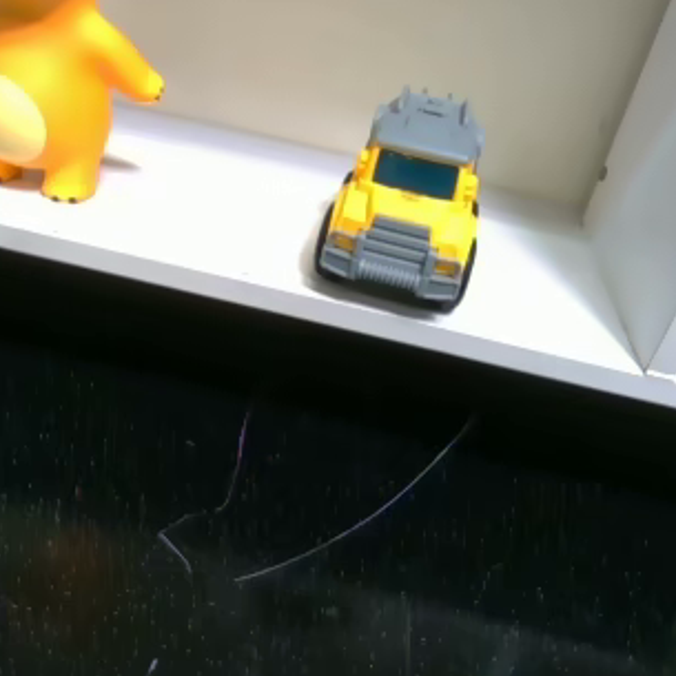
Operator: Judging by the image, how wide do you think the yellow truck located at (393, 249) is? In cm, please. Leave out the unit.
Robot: 5.2
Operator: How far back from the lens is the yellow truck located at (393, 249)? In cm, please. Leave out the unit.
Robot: 27.5
